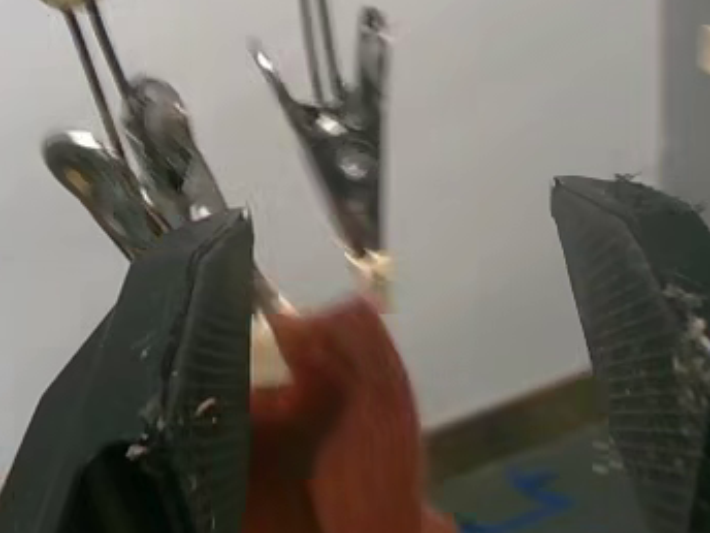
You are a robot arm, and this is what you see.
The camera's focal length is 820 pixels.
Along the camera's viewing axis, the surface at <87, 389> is 72 millimeters out.
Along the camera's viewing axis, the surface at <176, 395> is 71 millimeters out.
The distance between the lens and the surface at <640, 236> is 82 millimeters.
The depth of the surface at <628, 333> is 82 millimeters.
